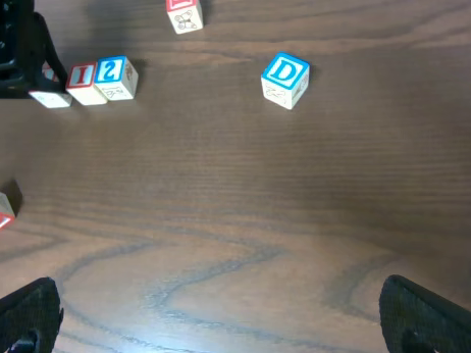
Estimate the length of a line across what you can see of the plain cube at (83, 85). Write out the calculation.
Real size ~ 3.7 cm
Edge pixels: (78, 66), (89, 104)
Size in the image = sqrt((89 - 78)**2 + (104 - 66)**2) = 40 px
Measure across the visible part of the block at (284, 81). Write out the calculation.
Real size ~ 4.0 cm
Edge pixels: (274, 102), (296, 58)
Size in the image = sqrt((296 - 274)**2 + (102 - 58)**2) = 49 px
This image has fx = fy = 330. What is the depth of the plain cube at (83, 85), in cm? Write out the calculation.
Depth = focal length * real size / size in the image = 330 * 3.7 / 40 = 30.5 cm
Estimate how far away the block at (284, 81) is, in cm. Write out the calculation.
Depth = focal length * real size / size in the image = 330 * 4.0 / 49 = 26.9 cm
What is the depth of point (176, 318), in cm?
25.8
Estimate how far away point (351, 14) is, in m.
0.31
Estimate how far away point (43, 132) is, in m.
0.35
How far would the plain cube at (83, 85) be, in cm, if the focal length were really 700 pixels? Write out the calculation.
Depth = focal length * real size / size in the image = 700 * 3.7 / 40 = 64.8 cm
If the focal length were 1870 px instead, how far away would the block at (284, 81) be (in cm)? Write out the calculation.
Depth = focal length * real size / size in the image = 1870 * 4.0 / 49 = 152.7 cm
